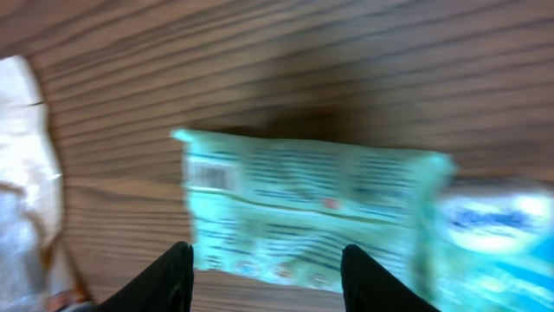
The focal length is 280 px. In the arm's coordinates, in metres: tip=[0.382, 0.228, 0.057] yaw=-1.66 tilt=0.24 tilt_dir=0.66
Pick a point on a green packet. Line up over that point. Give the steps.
Green packet: pixel (293, 198)
Spot straight below the gripper: (288, 207)
Error right in the image ≈ 0.003 m
Error up in the image ≈ 0.004 m
Image right, in the arm's axes = (cos(yaw), sin(yaw)) = (cos(-1.66), sin(-1.66)) = (-0.089, -0.996)
Image up, in the arm's axes = (-sin(yaw), cos(yaw)) = (0.996, -0.089)
Move = error right × image right + error up × image up = 0.003 × (-0.089, -0.996) + 0.004 × (0.996, -0.089) = (0.004, -0.003) m
Target = tip + move = (0.382, 0.228) + (0.004, -0.003) = (0.386, 0.225) m
Length of the move = √(0.004² + (-0.003)²) = 0.005 m
Lined up before the move (within 0.02 m)? 0.005 < 0.02, so yes
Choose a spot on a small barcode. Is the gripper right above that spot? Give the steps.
Small barcode: pixel (210, 176)
Spot straight below the gripper: (288, 207)
Error right in the image ≈ -0.039 m
Error up in the image ≈ 0.012 m
Image right, in the arm's axes = (cos(yaw), sin(yaw)) = (cos(-1.66), sin(-1.66)) = (-0.089, -0.996)
Image up, in the arm's axes = (-sin(yaw), cos(yaw)) = (0.996, -0.089)
Move = error right × image right + error up × image up = -0.039 × (-0.089, -0.996) + 0.012 × (0.996, -0.089) = (0.015, 0.038) m
Target = tip + move = (0.382, 0.228) + (0.015, 0.038) = (0.397, 0.266) m
Length of the move = √(0.015² + 0.038²) = 0.041 m
Lined up (within 0.02 m)? 0.041 ≥ 0.02, so no
